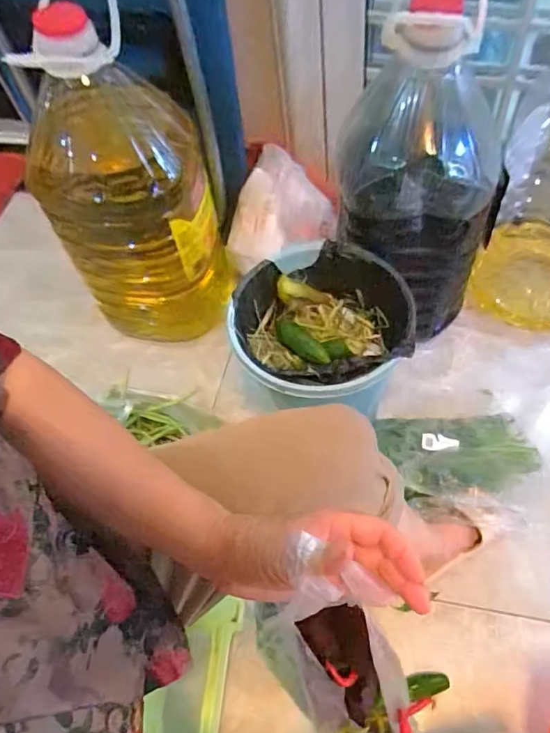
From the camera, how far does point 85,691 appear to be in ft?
0.850

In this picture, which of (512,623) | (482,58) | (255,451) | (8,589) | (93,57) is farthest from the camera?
(482,58)

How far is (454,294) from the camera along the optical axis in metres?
0.905

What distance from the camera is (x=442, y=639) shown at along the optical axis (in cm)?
67.2

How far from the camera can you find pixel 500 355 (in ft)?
3.203

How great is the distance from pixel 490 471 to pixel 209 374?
0.608 metres

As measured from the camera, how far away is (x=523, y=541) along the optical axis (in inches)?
28.72

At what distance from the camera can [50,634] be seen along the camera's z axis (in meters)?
0.256

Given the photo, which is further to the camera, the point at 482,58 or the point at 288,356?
the point at 482,58

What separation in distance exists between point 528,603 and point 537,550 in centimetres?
8.8

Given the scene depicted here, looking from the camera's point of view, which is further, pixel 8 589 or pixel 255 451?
pixel 255 451

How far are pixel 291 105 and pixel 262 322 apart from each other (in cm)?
94.7

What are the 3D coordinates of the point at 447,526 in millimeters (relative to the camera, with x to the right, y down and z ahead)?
(262, 245, 696)

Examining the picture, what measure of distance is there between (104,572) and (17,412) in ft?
0.380

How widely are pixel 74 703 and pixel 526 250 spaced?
1095mm

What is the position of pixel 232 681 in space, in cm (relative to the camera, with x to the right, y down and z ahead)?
(-6.6, 49.1, 70.1)

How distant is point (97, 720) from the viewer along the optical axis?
0.254m

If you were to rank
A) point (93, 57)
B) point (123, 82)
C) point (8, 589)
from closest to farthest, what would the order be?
point (8, 589), point (93, 57), point (123, 82)

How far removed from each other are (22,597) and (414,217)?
71.8 cm

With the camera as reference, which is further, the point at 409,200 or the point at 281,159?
the point at 281,159

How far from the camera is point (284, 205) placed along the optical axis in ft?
3.599

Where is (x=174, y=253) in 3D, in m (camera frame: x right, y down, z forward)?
(-0.156, -0.167, 0.894)

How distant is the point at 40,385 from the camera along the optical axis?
358mm
